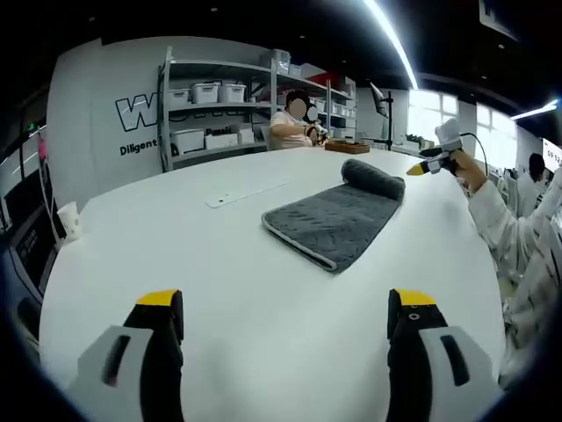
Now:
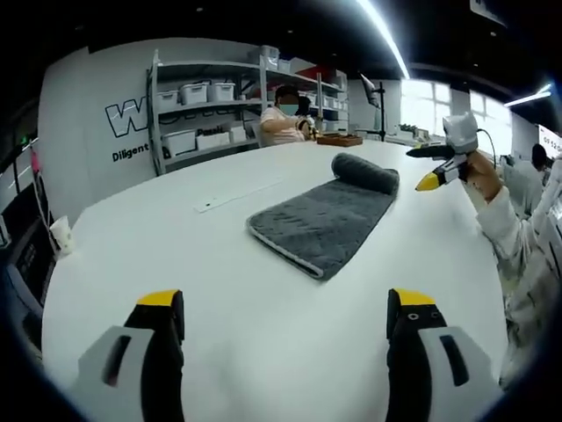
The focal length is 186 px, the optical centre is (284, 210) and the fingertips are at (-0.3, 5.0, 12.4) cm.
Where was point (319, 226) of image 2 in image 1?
[331, 225]
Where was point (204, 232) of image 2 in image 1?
[218, 226]
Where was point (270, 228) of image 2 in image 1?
[284, 224]
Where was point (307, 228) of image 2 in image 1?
[320, 226]
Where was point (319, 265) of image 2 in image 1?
[332, 259]
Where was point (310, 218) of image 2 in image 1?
[322, 217]
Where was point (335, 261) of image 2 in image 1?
[346, 256]
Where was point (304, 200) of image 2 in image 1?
[316, 201]
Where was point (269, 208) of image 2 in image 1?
[283, 207]
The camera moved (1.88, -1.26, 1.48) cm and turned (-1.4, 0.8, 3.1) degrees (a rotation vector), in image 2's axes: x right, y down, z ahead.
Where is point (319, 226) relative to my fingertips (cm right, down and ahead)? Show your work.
Same point in image 1: (331, 225)
Lens distortion: small
With the camera's turn undone = (331, 225) rotated by (1.4, -0.8, -3.1) degrees = (329, 218)
Shift in x = 329 − 319 = 10 px
Pixels from centre = 329 − 284 = 45 px
Depth = (focal length × move right − pixels from centre × move ahead) ÷ shift = (186 × 1.88 − 45 × 1.48) ÷ 10 = (349.68 − 66.6) ÷ 10 = 283.08 ÷ 10 = 28.3 cm
Right of the camera = (x − centre x) × depth ÷ focal length = (319 − 284) × 28.3 ÷ 186 = 5.3 cm
Down from the camera = (y − centre y) × depth ÷ focal length = (226 − 210) × 28.3 ÷ 186 = 2.4 cm
From the fingertips = (right, down, depth) − fingertips = (5.3, 2.4, 28.3) − (-0.3, 5.0, 12.4) = (5.6, -2.6, 15.9) cm
Between the fingers? no
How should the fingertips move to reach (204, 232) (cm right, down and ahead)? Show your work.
Same point in image 1: (218, 226)
Lens distortion: too large to triangulate
Estimated depth ≈ 30.4 cm
Right of the camera ≈ -14.2 cm
Down from the camera ≈ 3.9 cm
From the fingertips = (right, down, depth) − fingertips = (-14.2, 3.9, 30.4) − (-0.3, 5.0, 12.4) = (-13.9, -1.1, 18.0) cm
Between the fingers? no
